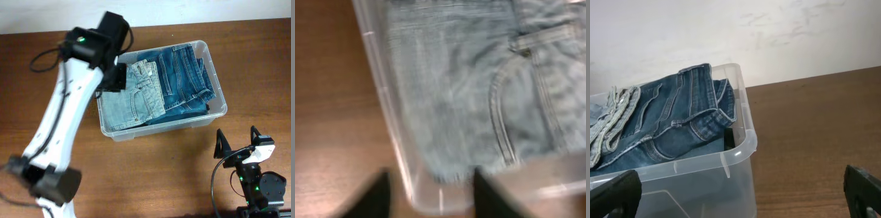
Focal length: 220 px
The light jeans at [466, 80]: how far in front of the fingers, along the direction the hand points?
[1] 18.2 cm
[2] 26.8 cm
[3] 12.4 cm
[4] 8.5 cm
Answer: 3
Camera view: the light jeans at [466, 80] left or right of the gripper?
[1] right
[2] left
Answer: 1
